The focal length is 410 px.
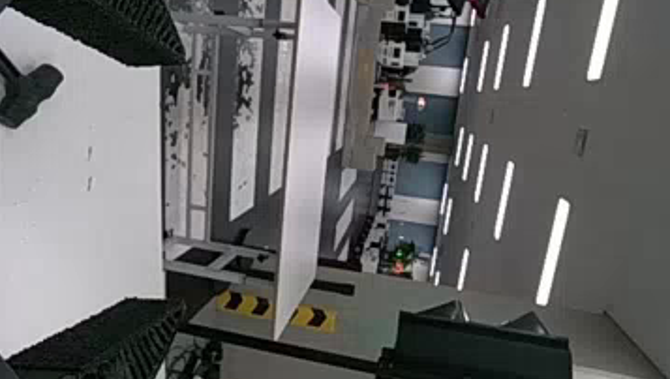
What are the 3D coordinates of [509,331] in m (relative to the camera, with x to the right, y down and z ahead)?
(0.736, 0.598, 1.716)

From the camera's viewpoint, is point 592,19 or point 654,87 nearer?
point 654,87

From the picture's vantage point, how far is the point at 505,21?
7.921 meters

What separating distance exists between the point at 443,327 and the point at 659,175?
6.596 feet

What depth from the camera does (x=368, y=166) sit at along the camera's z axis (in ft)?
22.844

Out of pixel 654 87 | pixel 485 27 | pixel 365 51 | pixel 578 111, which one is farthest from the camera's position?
pixel 485 27

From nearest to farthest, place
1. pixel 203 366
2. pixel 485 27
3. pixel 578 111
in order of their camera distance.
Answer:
pixel 203 366
pixel 578 111
pixel 485 27

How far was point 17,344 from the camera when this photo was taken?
16.56 inches

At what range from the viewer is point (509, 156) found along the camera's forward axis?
6417mm

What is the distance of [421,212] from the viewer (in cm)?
1281.8

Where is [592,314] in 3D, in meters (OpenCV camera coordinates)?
(1.871, 0.910, 2.949)

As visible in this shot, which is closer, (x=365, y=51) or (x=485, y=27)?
(x=365, y=51)

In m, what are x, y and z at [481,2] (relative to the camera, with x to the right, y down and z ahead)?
(2.171, -2.776, 5.949)

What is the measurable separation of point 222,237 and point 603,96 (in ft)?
11.262

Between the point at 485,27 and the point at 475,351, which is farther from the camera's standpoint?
the point at 485,27

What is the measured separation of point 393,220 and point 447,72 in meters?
4.786

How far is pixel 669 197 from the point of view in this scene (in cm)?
252.2

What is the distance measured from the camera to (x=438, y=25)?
11.100m

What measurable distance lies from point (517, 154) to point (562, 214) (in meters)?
2.206

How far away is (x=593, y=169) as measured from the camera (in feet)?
11.632

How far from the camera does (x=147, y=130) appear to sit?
0.572 metres

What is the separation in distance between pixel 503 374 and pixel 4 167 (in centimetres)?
184.3

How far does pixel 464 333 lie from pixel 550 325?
1396 millimetres
